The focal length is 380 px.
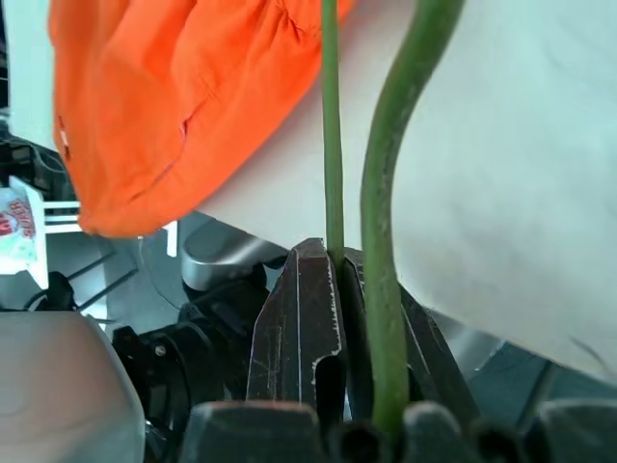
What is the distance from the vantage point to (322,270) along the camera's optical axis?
73 millimetres

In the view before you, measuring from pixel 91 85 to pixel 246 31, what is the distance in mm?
188

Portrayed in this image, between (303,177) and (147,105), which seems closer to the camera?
(303,177)

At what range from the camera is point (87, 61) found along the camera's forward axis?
0.950ft

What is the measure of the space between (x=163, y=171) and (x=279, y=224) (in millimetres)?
91

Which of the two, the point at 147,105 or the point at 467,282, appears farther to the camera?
the point at 147,105

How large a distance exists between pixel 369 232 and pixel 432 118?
0.074m

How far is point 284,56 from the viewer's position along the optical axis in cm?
15.2

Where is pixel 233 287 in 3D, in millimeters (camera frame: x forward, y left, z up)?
(408, 74, -61)

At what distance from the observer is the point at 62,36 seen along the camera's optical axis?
31.6cm

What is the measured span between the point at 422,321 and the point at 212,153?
14.8 centimetres

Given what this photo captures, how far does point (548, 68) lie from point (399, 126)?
67mm

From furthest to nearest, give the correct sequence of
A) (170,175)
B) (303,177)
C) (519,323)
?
(170,175) → (303,177) → (519,323)

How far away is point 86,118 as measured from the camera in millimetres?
296

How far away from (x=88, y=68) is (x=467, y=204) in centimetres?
29.8

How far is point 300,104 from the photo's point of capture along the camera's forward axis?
0.161 metres

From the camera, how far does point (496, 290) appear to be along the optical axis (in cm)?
11.5

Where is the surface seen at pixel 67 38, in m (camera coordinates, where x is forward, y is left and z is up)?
(0.311, 0.194, 0.159)

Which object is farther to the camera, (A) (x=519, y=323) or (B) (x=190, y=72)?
(B) (x=190, y=72)

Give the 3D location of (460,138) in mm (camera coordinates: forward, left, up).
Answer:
(116, -48, 28)

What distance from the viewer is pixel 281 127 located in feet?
0.558

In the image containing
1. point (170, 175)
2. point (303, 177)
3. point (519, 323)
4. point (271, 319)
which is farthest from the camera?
point (170, 175)

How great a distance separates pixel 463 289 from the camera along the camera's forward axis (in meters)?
0.122
